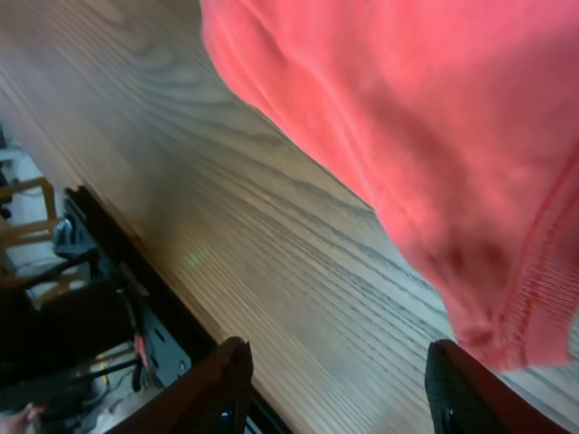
Query: how far do I still have to push forward to be even with the red cloth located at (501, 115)
Answer in millimeters.
Result: Approximately 51 millimetres
Query: Where does the red cloth sit, left or right, with respect to the gripper?
Result: Right
Query: Along the gripper's own up/down axis, how far is the red cloth from the gripper's pointing line? Answer in millimeters.
Result: 49 millimetres up
